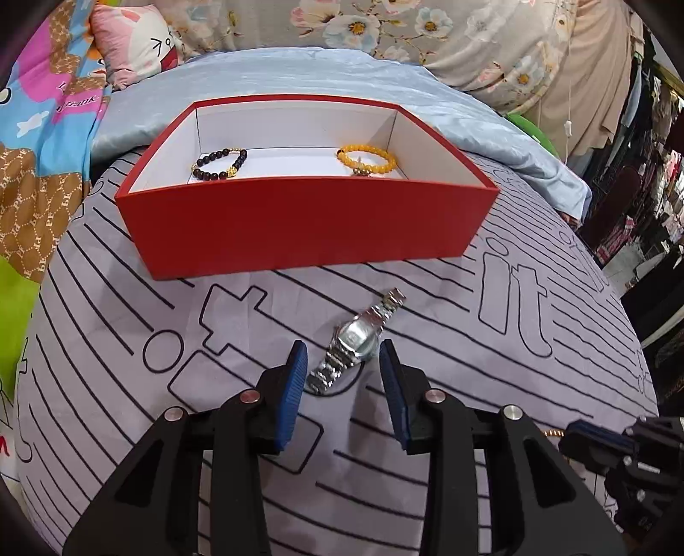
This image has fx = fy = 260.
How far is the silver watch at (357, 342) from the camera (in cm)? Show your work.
Physical size ≈ 2.3 cm
Edge pixels: (343, 323), (369, 358)
Apparent size = sqrt((369 - 343)^2 + (358 - 323)^2) = 44 px
Depth = focal length * physical size / apparent size = 260 * 2.3 / 44 = 13.6 cm
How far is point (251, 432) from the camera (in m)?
0.065
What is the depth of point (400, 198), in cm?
13.3
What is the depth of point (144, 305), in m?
0.124
